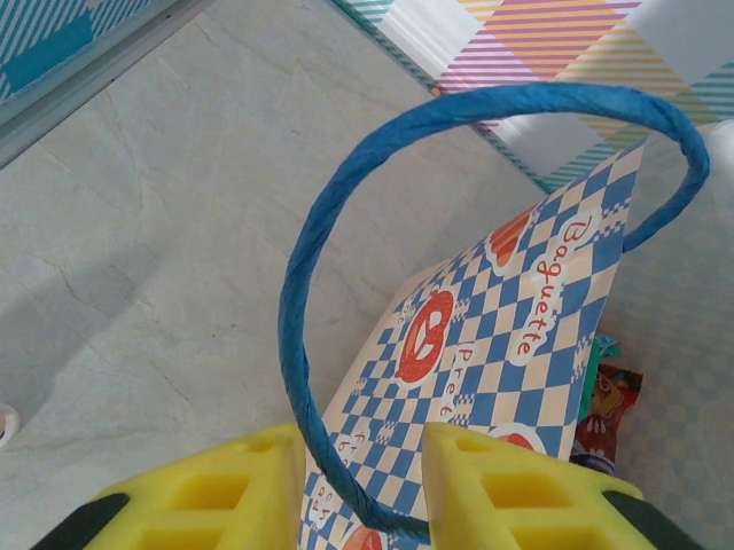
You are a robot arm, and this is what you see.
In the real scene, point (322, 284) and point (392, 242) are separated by 8.4 cm, point to point.
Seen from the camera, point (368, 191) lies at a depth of 42.8 cm.
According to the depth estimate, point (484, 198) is 48.9 cm from the camera.
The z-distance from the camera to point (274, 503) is 6.4 cm.
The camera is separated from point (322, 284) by 38.3 cm.
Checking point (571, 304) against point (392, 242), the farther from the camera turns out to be point (392, 242).
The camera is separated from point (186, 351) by 32.5 cm.
